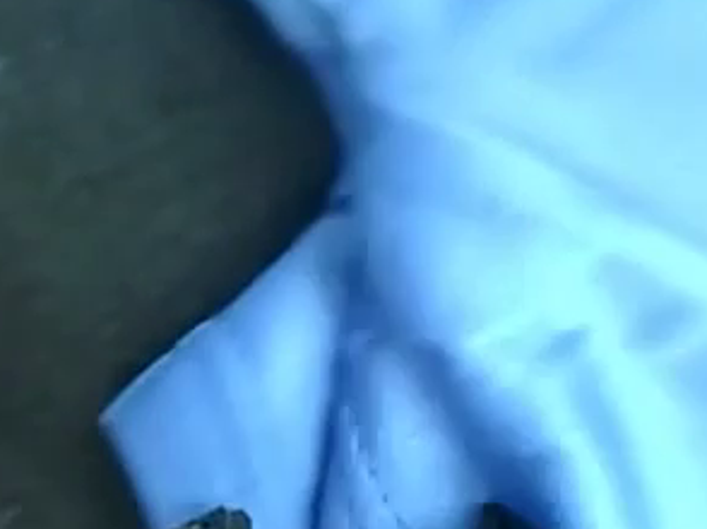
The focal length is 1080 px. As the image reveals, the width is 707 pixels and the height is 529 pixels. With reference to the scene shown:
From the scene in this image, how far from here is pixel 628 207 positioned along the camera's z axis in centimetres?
11.4

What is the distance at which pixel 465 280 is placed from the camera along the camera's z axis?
0.11m

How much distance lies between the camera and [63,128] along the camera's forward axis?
0.394ft

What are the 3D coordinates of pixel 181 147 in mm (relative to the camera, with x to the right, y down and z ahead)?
(-19, -13, 121)

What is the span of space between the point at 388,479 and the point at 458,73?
0.147ft

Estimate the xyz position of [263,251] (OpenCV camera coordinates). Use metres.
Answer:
(-0.010, -0.002, 0.125)

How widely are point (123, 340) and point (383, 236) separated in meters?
0.04

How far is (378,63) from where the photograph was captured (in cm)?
11.2

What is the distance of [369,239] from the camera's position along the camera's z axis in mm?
115

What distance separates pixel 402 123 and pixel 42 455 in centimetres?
6.3

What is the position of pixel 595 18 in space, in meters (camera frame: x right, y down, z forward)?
(0.023, -0.024, 0.110)

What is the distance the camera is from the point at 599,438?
4.71 inches

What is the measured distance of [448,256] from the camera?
0.365 ft

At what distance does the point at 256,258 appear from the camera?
0.413 feet

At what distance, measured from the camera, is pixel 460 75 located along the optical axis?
0.363 feet

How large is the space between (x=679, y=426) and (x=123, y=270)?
66mm

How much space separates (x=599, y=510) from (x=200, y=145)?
0.06 meters
